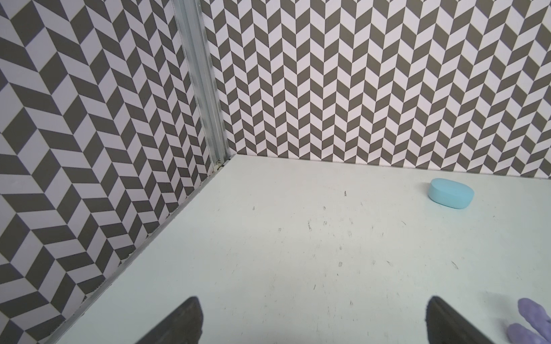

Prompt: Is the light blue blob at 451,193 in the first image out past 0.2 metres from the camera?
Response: Yes

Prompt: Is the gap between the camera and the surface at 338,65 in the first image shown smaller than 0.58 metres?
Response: Yes

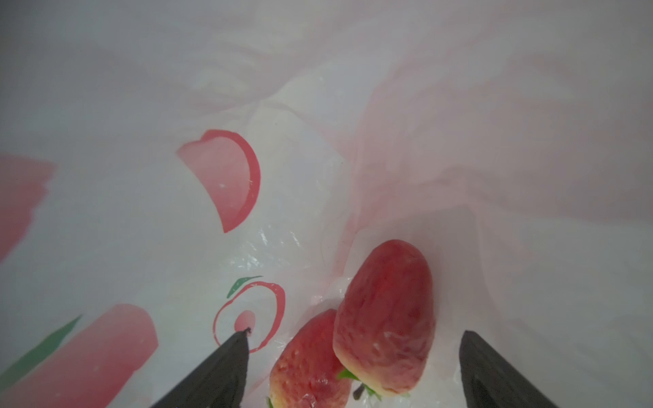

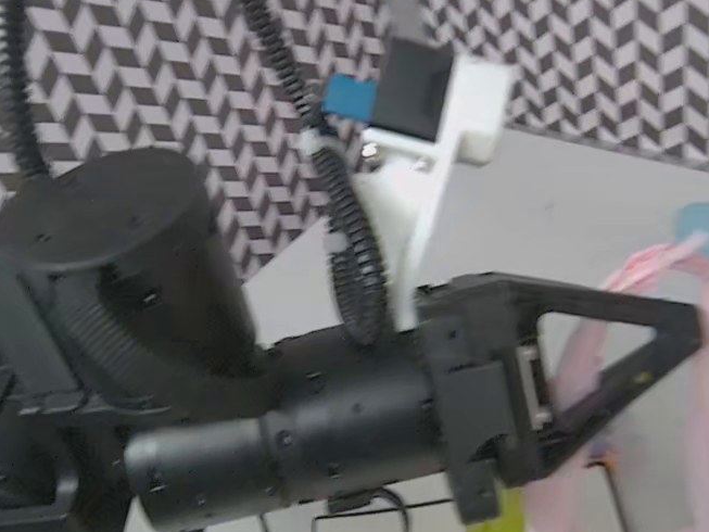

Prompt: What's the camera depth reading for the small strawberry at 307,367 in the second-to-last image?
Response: About 0.135 metres.

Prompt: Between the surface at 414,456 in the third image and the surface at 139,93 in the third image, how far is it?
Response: That's roughly 0.569 metres.

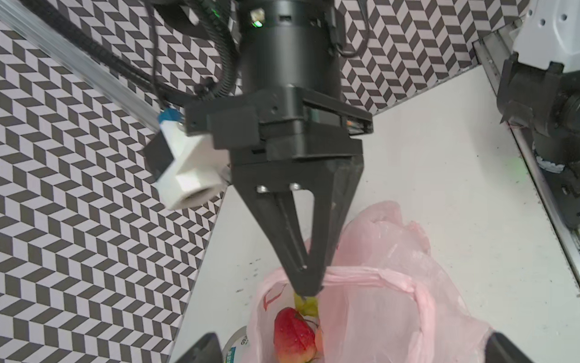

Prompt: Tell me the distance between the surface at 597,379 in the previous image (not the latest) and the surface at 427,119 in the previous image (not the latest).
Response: Best guess: 0.104 metres.

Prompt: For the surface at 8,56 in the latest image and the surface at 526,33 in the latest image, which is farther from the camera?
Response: Looks like the surface at 8,56 in the latest image.

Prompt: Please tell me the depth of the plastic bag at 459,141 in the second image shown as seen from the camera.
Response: It's 0.130 metres away.

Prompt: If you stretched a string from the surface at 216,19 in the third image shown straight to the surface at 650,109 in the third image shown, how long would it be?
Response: ~0.439 metres

